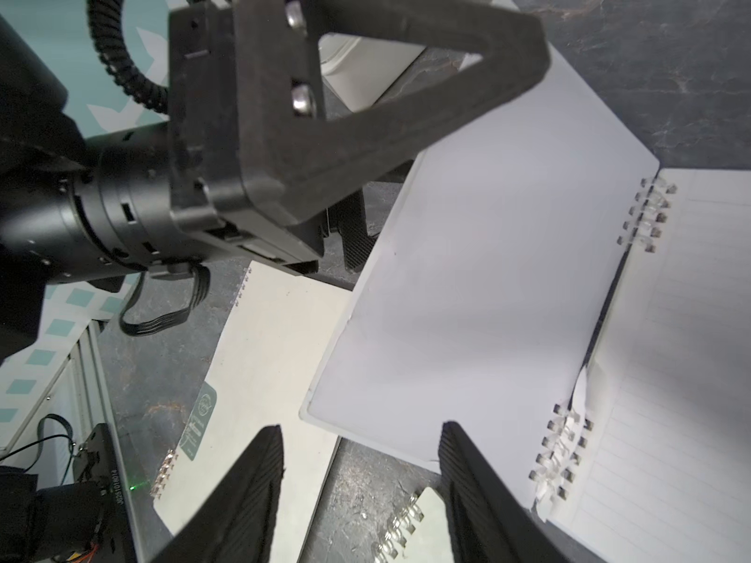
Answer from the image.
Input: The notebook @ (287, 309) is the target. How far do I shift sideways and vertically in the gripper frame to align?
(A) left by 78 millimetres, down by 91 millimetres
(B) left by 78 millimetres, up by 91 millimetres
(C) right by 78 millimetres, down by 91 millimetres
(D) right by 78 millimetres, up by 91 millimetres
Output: A
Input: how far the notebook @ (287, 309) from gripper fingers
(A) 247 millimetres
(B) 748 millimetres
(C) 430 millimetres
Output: A
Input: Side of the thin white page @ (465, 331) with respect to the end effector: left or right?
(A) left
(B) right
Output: B
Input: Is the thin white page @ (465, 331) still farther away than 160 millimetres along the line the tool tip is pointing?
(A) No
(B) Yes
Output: A
